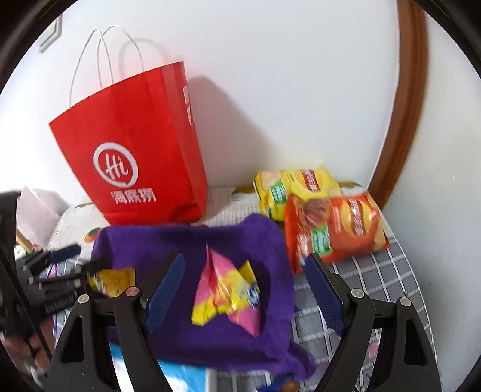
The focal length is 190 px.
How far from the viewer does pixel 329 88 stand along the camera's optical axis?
10.94 inches

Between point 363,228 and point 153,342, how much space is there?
0.36 meters

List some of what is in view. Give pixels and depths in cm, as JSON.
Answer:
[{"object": "purple towel", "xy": [186, 242], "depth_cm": 29.2}, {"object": "orange chip bag", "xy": [336, 229], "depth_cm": 25.0}, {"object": "yellow chip bag", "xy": [294, 187], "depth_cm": 31.5}, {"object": "small yellow snack packet", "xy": [113, 280], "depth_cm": 21.4}, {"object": "grid-patterned cloth", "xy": [376, 277], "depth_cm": 23.4}, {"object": "red paper bag", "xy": [135, 157], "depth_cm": 21.8}]

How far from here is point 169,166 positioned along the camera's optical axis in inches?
9.42

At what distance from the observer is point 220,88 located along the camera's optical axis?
27.5 cm

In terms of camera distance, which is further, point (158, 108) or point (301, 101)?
point (301, 101)

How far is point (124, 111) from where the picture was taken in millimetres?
170

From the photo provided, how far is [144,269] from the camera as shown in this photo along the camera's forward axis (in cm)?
26.7

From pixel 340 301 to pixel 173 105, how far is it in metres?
0.24

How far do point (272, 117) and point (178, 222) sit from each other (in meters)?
0.26

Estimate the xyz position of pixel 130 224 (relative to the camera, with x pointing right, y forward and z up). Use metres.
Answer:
(-0.230, 0.321, -0.038)

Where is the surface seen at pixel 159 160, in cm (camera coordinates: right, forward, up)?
(-11.6, 22.9, 6.0)

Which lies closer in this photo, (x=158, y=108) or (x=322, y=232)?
(x=158, y=108)

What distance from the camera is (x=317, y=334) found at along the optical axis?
189 millimetres

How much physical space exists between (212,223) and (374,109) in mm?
436

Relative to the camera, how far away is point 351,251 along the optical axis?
24.8cm

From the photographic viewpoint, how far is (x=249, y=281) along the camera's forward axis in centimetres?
21.7

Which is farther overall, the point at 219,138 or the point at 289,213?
the point at 219,138
